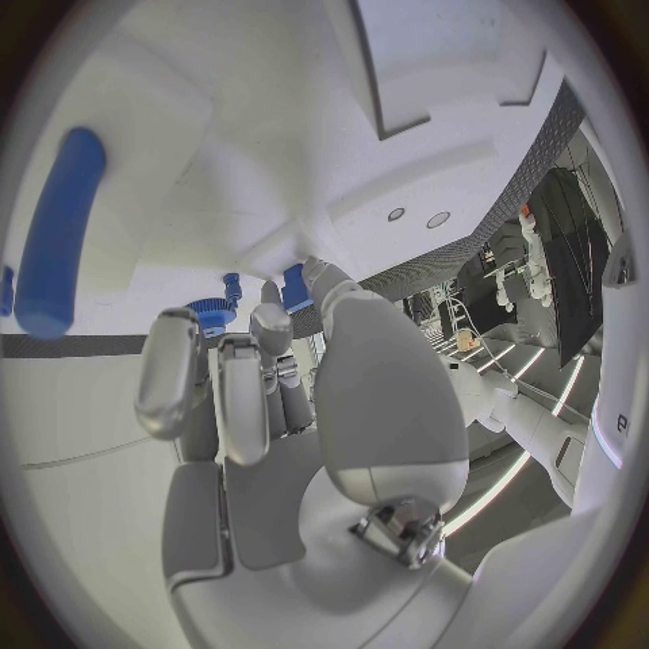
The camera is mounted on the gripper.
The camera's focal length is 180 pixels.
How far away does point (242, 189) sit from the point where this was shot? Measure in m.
0.072
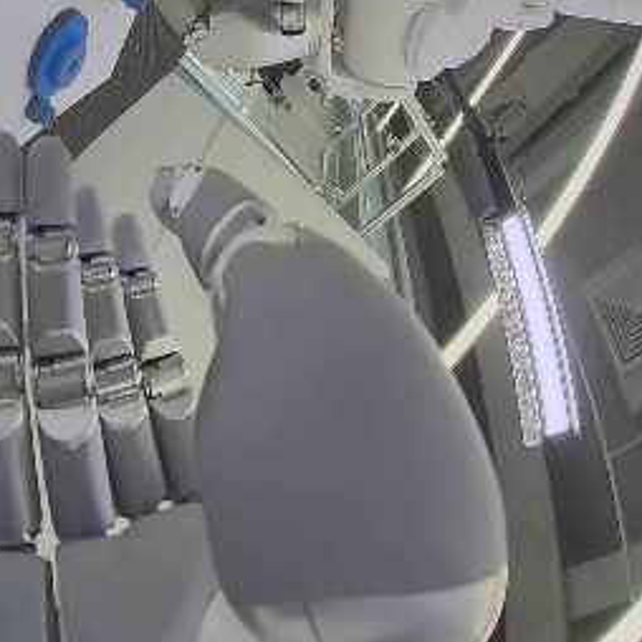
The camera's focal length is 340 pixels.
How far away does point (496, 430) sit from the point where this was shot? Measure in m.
2.269
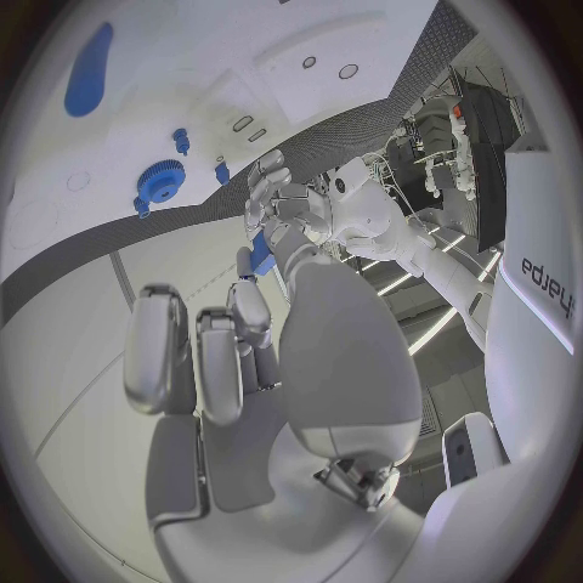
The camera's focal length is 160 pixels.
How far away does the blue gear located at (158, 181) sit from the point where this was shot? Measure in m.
0.138
